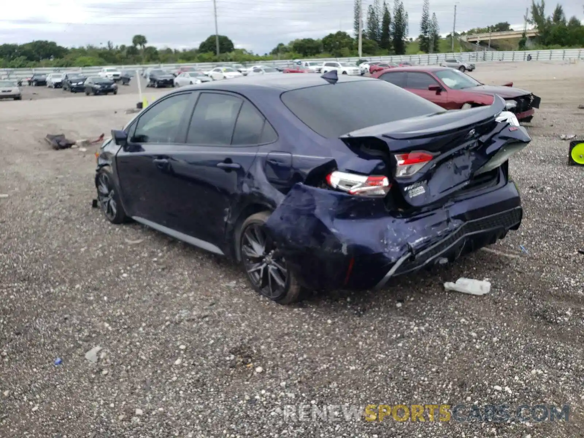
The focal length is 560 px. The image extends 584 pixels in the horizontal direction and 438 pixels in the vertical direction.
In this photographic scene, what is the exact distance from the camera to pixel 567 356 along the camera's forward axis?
129 inches

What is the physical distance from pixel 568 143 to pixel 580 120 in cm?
409

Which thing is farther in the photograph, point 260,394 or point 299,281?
point 299,281

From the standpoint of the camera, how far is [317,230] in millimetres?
3549

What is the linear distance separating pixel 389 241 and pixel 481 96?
31.3 feet

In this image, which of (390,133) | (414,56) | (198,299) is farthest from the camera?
(414,56)

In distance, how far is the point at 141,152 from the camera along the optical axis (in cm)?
537

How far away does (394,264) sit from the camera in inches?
138

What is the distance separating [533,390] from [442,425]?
58cm

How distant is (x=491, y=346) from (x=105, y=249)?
12.4ft

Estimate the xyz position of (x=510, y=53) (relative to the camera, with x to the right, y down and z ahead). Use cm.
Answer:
(2964, -2237, 7600)

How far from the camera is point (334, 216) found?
3506mm

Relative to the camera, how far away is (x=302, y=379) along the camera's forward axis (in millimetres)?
3250

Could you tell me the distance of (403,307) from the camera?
3973 mm

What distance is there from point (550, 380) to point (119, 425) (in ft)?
7.66

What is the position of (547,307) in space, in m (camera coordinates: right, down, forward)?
(1.76, 0.61, 3.87)

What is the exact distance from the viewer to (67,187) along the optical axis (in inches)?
335

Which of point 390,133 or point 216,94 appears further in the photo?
point 216,94

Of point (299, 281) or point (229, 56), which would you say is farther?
point (229, 56)

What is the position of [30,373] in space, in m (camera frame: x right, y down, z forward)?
(-1.63, 0.96, 3.48)

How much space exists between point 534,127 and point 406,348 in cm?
1098

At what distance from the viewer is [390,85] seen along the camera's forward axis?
493 centimetres

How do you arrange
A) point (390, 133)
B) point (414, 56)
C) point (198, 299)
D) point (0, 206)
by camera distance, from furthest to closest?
point (414, 56) → point (0, 206) → point (198, 299) → point (390, 133)
